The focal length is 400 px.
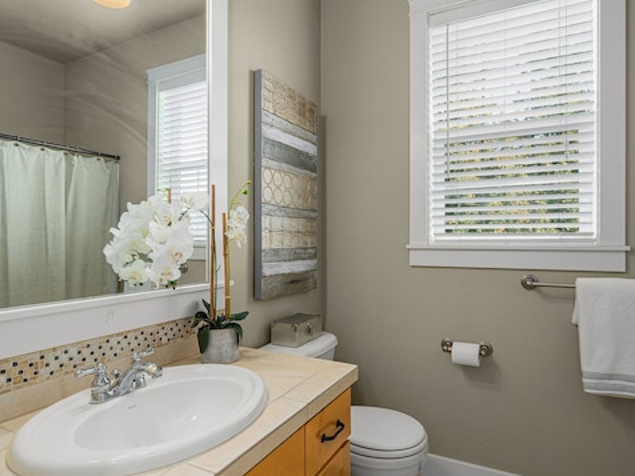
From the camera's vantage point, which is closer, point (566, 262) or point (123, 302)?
point (123, 302)

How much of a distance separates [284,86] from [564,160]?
1.29m

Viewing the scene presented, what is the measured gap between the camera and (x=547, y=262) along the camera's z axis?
5.63 ft

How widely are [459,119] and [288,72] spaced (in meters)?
0.86

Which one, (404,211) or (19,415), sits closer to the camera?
(19,415)

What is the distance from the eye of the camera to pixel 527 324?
5.79 ft

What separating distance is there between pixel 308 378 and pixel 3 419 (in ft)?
2.36

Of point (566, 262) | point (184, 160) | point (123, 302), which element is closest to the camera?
point (123, 302)

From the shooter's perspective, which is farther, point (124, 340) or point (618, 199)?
point (618, 199)

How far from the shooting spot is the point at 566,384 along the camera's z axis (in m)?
1.69

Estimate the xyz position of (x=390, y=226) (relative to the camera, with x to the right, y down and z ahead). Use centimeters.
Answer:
(38, -6, 208)

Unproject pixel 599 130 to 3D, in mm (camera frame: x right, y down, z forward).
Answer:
(1170, -447, 1642)

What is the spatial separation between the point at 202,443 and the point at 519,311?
1.53 meters

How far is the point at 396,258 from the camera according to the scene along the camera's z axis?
206 cm

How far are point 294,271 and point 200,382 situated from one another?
895 mm

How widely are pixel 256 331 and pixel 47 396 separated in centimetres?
87

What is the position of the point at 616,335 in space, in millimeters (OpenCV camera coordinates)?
(1162, 377, 1504)

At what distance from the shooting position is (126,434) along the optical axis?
3.15ft

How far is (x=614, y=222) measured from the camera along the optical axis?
1.60m

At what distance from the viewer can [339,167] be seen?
7.32 ft

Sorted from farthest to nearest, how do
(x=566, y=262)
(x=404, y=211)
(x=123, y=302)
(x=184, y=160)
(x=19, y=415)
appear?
1. (x=404, y=211)
2. (x=566, y=262)
3. (x=184, y=160)
4. (x=123, y=302)
5. (x=19, y=415)

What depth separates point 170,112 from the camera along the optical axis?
1.39 metres

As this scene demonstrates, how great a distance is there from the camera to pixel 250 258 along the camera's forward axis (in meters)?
1.76
